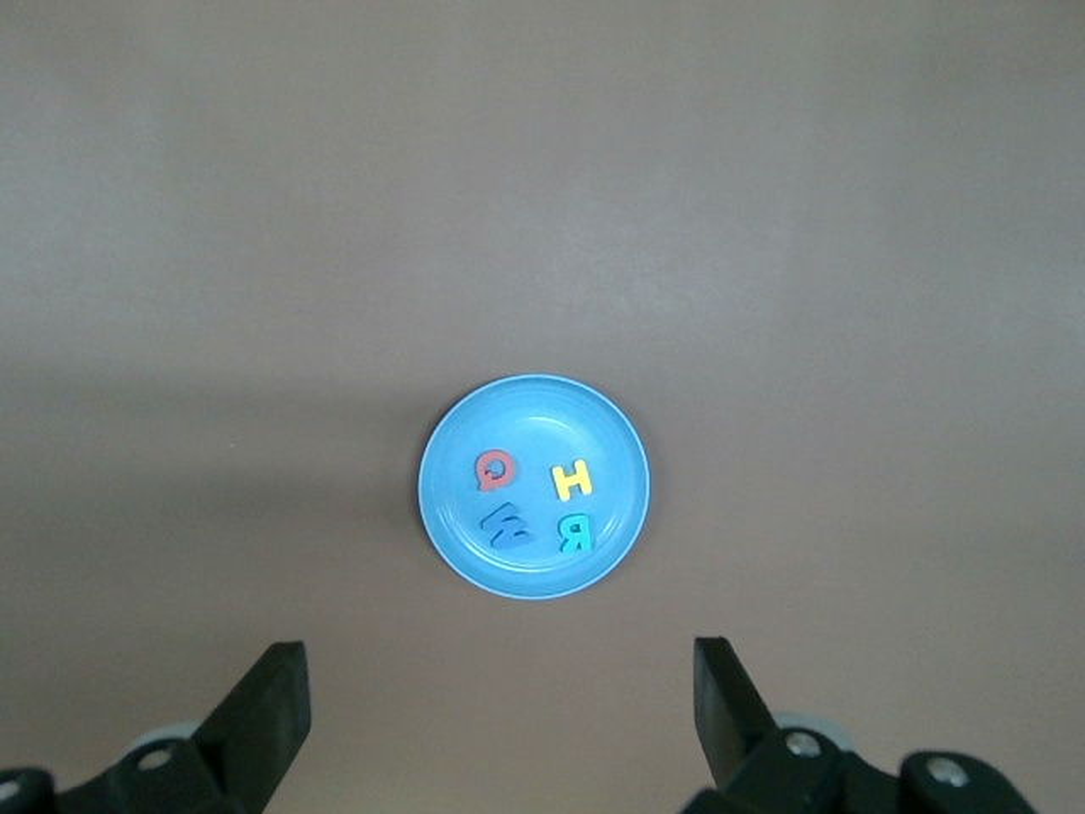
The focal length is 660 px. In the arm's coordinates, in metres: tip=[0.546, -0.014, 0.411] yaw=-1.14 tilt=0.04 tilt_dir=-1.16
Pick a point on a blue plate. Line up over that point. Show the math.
Blue plate: pixel (533, 479)
Going straight down, the gripper lands at: (509, 424)
Gap right in the picture ≈ 0.019 m
Gap up in the picture ≈ -0.049 m
Picture right, in the arm's axes = (cos(yaw), sin(yaw)) = (cos(-1.14), sin(-1.14)) = (0.418, -0.909)
Picture up, in the arm's axes = (-sin(yaw), cos(yaw)) = (0.909, 0.418)
Move = gap right × picture right + gap up × picture up = 0.019 × (0.418, -0.909) + (-0.049) × (0.909, 0.418) = (-0.037, -0.038) m
Goal = tip + move = (0.546, -0.014) + (-0.037, -0.038) = (0.509, -0.052) m
Distance to move = √((-0.037)² + (-0.038)²) = 0.053 m
Lined up to begin with (within 0.02 m)? 0.053 ≥ 0.02, so no
